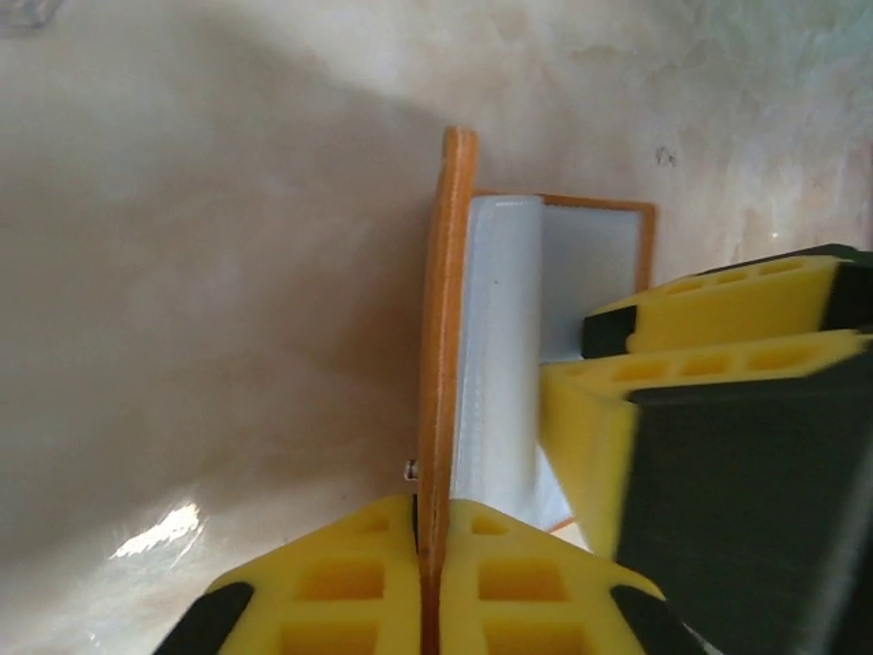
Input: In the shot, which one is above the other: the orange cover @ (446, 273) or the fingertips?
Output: the orange cover @ (446, 273)
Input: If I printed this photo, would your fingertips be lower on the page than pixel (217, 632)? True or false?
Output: false
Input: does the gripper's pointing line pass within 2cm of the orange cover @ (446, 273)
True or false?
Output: false
